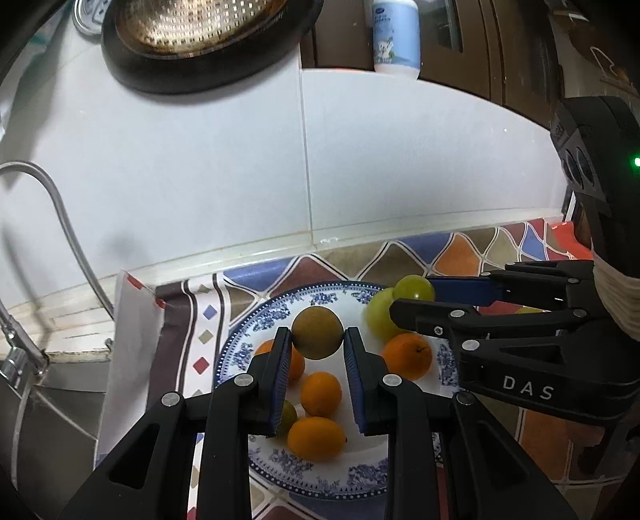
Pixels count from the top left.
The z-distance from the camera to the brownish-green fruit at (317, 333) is 4.4 in.
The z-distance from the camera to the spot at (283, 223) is 10.8 in.
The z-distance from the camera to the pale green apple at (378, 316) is 8.0 in.
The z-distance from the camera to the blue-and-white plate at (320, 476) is 4.7 in.
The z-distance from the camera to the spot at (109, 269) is 9.4 in.
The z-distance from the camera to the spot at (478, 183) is 12.1 in.
